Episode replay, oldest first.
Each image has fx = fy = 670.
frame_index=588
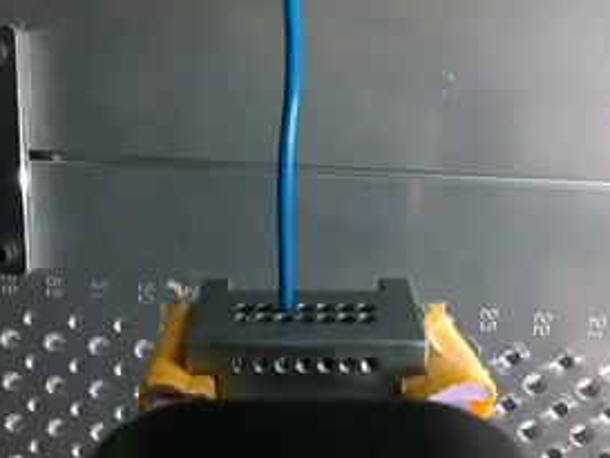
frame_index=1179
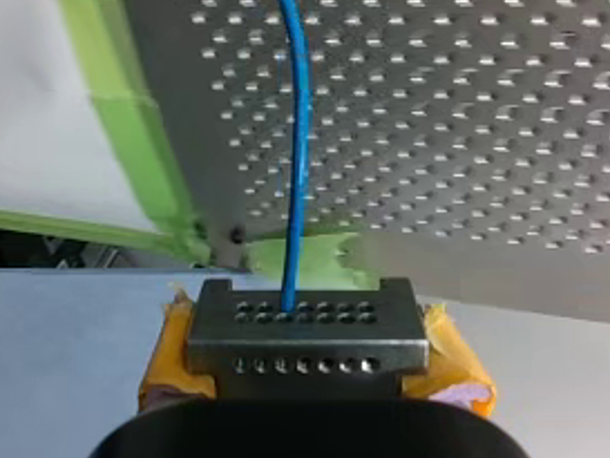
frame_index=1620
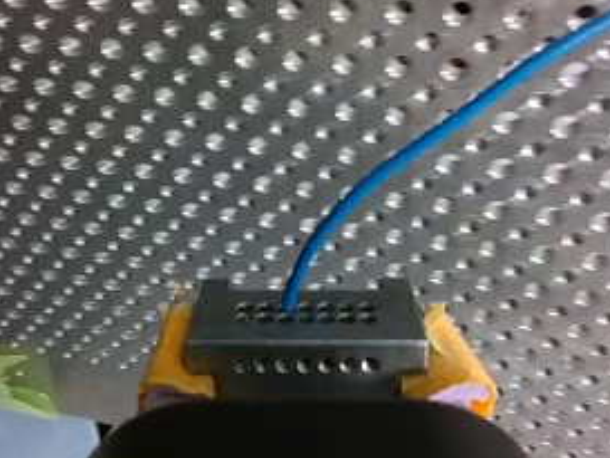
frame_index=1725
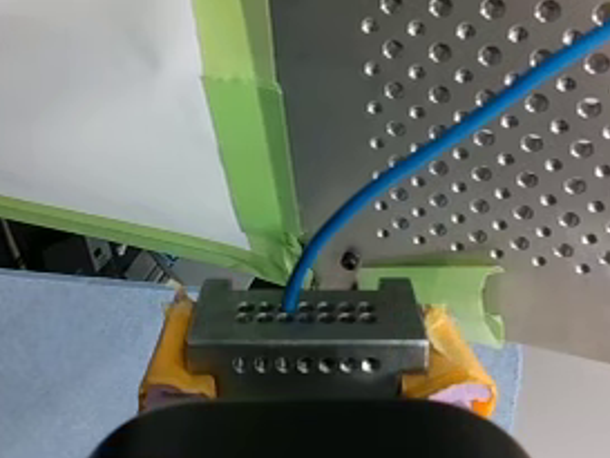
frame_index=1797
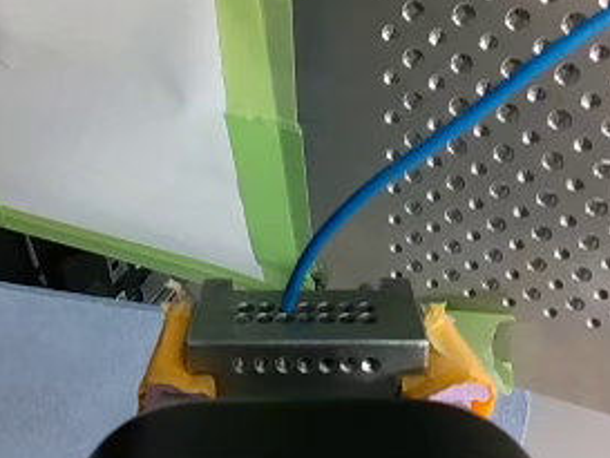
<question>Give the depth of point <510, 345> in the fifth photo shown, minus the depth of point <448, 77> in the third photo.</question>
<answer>11.9 centimeters.</answer>
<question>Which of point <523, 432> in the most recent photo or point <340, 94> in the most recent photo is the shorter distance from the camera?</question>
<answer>Point <340, 94> in the most recent photo.</answer>
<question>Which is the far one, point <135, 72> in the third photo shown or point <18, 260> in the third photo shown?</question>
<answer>Point <18, 260> in the third photo shown.</answer>
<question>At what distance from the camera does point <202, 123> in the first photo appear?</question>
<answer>Around 26.3 centimeters.</answer>
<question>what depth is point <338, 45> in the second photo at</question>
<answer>Around 32.3 centimeters.</answer>
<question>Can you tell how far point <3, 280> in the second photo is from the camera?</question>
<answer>Around 52.4 centimeters.</answer>
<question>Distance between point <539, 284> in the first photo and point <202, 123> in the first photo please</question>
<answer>Around 14.4 centimeters.</answer>
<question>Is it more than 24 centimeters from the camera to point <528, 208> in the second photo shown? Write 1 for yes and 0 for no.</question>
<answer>1</answer>
